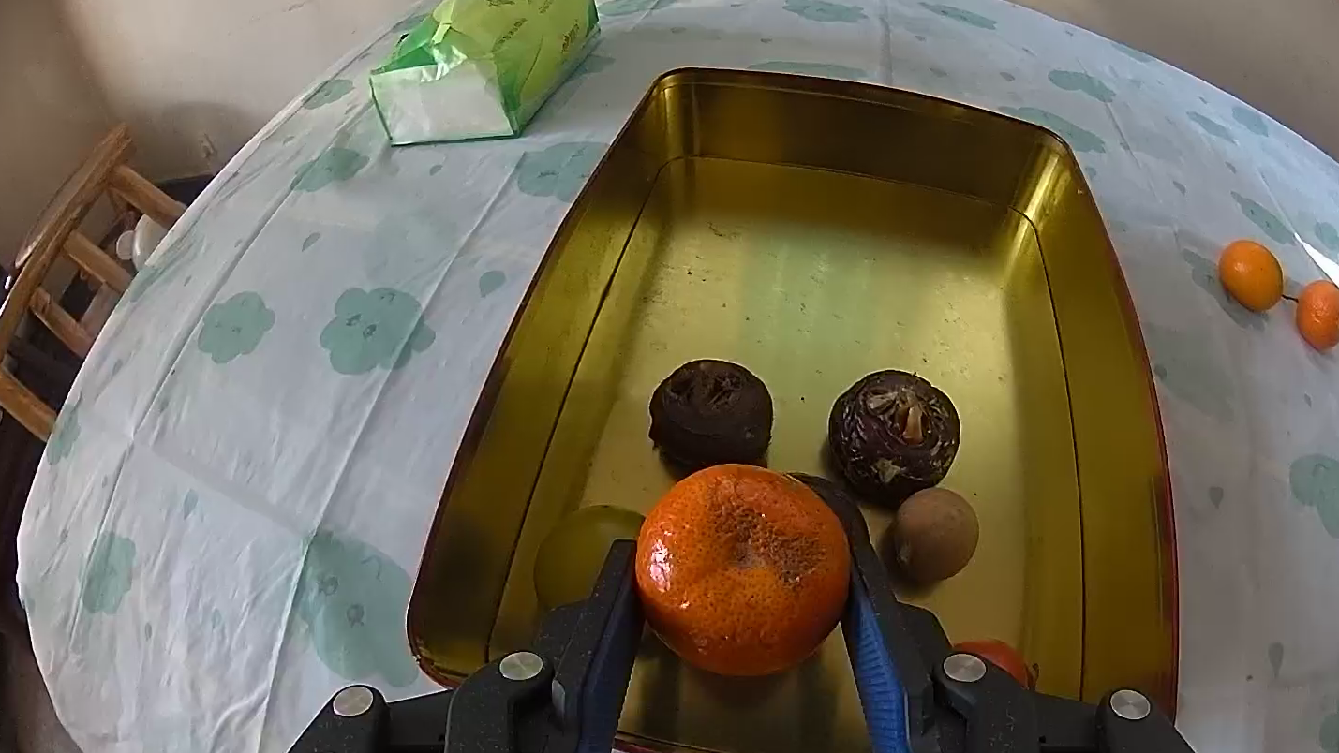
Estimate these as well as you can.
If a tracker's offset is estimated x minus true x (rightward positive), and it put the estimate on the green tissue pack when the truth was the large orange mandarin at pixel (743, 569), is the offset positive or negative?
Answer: Negative.
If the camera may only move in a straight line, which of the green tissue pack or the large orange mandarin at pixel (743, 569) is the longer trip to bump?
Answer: The green tissue pack.
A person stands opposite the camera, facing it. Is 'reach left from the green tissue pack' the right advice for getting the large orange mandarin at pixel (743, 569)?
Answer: Yes.
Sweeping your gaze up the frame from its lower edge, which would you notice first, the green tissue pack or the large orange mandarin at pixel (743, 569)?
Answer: The large orange mandarin.
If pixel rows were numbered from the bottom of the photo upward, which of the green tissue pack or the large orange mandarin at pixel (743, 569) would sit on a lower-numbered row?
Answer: The large orange mandarin.
